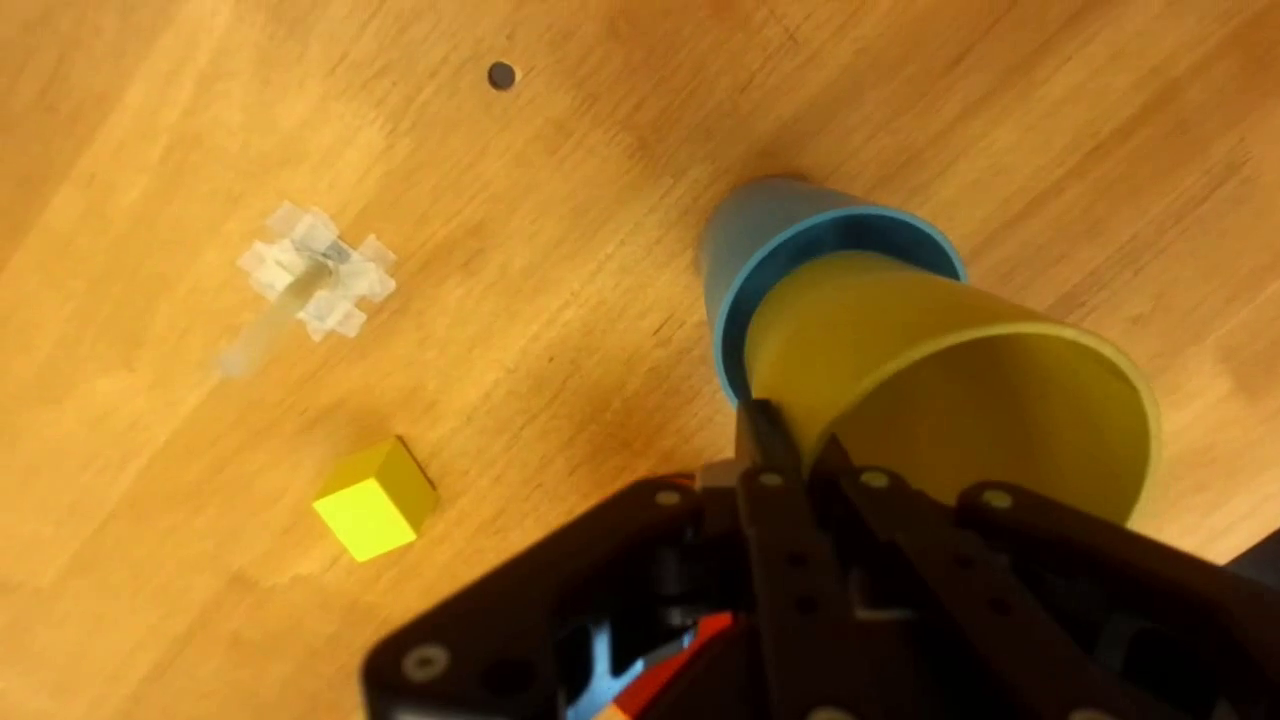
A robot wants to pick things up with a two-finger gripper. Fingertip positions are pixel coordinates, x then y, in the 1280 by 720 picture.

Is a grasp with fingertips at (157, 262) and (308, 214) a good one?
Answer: No

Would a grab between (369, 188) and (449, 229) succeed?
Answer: No

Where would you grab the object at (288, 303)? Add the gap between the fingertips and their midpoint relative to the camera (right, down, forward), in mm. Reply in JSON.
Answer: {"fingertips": [[213, 310], [317, 355]], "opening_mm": 30, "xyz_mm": [-110, -9, 214]}

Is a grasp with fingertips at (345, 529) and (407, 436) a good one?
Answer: Yes

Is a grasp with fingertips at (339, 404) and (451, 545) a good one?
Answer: Yes

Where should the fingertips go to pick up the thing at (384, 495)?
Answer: [[301, 523], [464, 451]]

